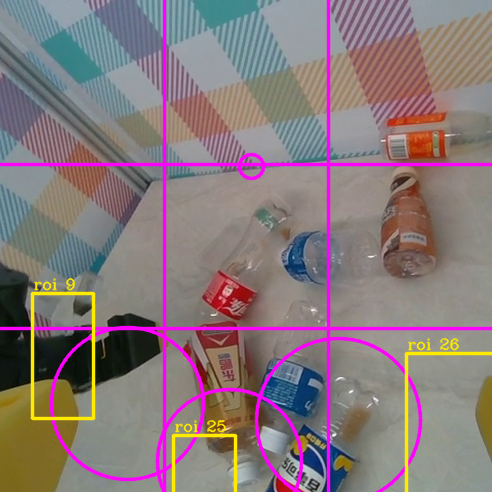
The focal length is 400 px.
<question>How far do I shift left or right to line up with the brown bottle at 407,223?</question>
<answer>Best guess: 15.3 centimetres right.</answer>
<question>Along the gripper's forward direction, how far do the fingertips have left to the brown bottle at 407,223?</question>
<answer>35.1 centimetres along the approach axis.</answer>
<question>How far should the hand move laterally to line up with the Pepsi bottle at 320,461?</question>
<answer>About 4.4 centimetres right, I think.</answer>
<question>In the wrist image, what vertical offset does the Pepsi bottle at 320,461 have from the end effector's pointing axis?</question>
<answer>Shift 25.8 centimetres down to line up.</answer>
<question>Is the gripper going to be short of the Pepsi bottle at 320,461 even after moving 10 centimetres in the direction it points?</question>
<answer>yes</answer>
